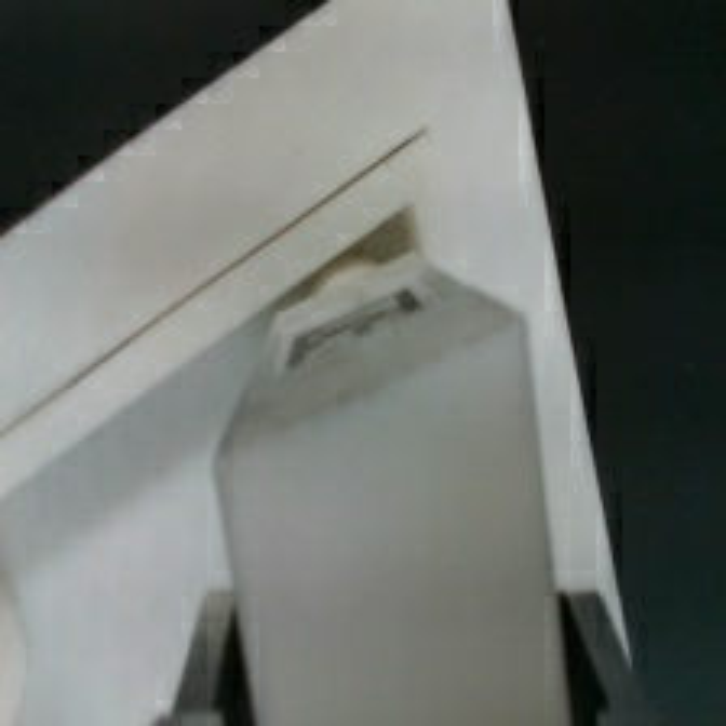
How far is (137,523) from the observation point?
0.458 ft

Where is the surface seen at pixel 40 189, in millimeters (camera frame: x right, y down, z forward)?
(-83, -24, 131)

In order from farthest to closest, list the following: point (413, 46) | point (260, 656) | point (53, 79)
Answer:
point (53, 79) > point (413, 46) > point (260, 656)

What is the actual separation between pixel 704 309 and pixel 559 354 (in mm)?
63

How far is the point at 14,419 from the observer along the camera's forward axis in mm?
108

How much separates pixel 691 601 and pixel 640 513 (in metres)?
0.024

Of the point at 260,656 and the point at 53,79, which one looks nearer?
the point at 260,656

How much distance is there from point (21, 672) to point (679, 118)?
197mm

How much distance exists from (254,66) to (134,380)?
0.148 feet

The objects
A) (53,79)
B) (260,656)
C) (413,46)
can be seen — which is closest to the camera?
(260,656)

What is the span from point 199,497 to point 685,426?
0.139 metres

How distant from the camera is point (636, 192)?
142mm

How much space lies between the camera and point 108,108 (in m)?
0.130

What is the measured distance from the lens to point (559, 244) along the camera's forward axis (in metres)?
0.141

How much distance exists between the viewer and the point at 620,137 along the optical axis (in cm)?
14.0

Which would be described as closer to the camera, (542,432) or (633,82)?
(542,432)

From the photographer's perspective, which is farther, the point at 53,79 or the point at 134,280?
the point at 53,79

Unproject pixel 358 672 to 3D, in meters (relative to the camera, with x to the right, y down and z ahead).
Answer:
(-0.001, 0.018, 0.052)

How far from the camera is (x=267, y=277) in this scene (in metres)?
0.109

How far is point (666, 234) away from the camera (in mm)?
143

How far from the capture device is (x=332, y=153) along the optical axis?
10.7cm

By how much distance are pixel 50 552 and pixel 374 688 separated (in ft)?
0.402

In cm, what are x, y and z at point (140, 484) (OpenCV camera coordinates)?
(-6.1, 1.9, 13.8)
